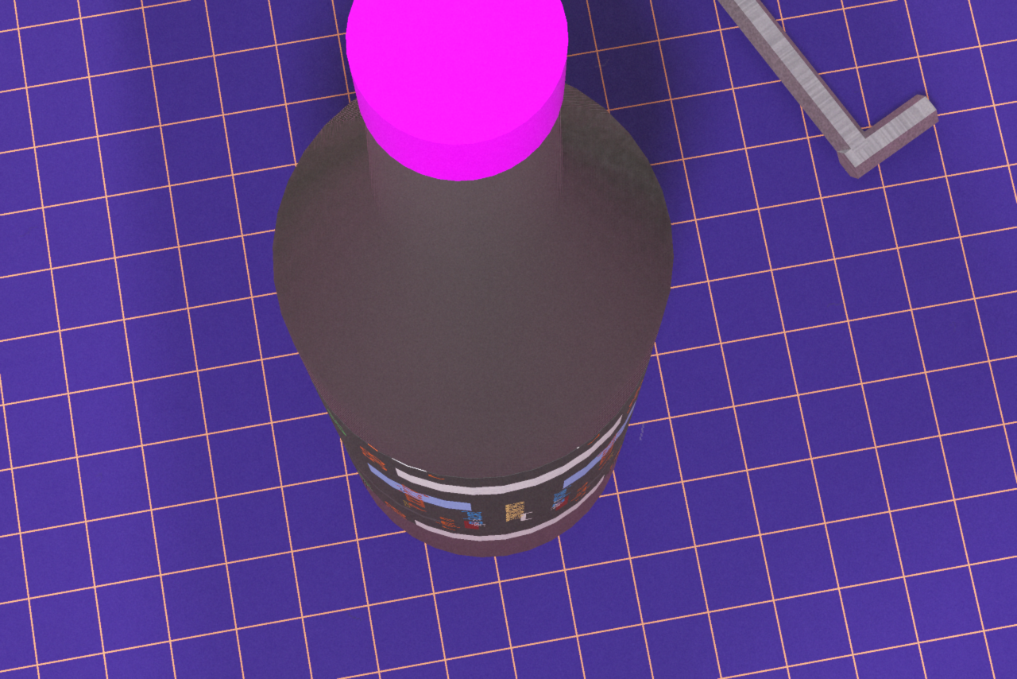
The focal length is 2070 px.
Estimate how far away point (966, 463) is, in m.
0.57
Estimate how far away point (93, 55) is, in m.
0.60
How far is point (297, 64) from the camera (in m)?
0.60
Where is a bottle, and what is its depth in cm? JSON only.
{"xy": [473, 273], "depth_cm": 34.0}
